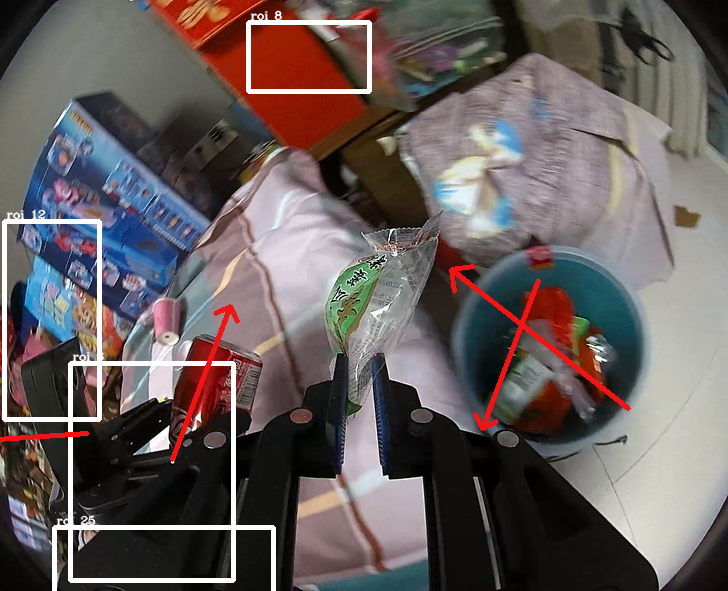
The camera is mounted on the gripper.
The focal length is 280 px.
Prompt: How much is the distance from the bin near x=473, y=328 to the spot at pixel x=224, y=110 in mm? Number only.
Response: 936

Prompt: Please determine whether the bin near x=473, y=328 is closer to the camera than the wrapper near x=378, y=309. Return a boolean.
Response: false

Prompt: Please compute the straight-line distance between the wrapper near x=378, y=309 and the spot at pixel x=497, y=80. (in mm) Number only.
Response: 489

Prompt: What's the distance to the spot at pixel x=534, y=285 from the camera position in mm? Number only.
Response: 314

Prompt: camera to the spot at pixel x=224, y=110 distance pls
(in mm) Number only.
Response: 689

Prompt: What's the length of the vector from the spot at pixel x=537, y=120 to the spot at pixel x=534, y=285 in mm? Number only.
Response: 219

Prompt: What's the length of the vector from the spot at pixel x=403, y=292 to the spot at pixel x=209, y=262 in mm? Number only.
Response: 564

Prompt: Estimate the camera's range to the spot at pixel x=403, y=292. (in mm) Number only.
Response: 115

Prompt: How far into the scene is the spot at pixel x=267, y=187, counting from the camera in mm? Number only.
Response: 473

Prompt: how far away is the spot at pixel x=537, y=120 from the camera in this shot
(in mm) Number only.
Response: 252

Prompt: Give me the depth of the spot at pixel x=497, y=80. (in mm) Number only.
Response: 334

